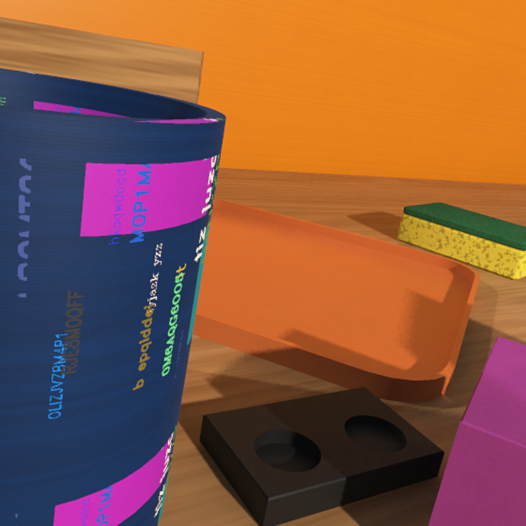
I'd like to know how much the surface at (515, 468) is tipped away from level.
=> About 90°
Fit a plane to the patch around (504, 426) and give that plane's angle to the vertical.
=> About 90°
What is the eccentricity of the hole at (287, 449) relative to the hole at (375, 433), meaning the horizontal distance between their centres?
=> About 3.5 cm
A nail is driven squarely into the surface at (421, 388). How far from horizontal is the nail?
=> About 0°
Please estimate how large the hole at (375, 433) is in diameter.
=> About 2.1 cm
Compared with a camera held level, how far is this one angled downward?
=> About 18°
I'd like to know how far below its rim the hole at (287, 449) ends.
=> About 0.5 cm
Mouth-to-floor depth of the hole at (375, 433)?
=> About 0.4 cm
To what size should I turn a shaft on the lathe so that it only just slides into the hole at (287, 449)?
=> About 2.1 cm
